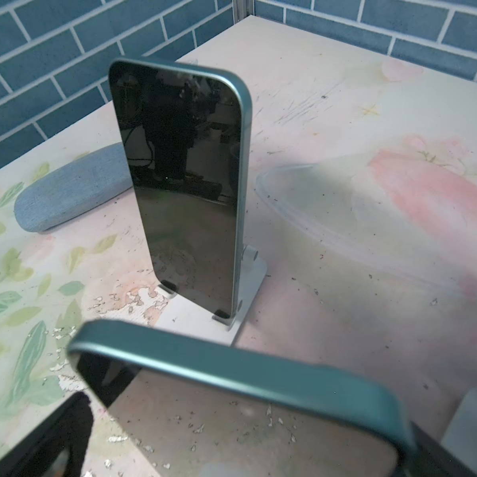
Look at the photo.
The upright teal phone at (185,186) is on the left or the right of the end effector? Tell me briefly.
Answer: Left.
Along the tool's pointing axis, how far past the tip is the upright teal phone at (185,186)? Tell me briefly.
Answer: The upright teal phone at (185,186): 6.7 centimetres.
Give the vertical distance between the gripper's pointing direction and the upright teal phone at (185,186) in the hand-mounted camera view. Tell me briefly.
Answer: Move 5.4 centimetres up.
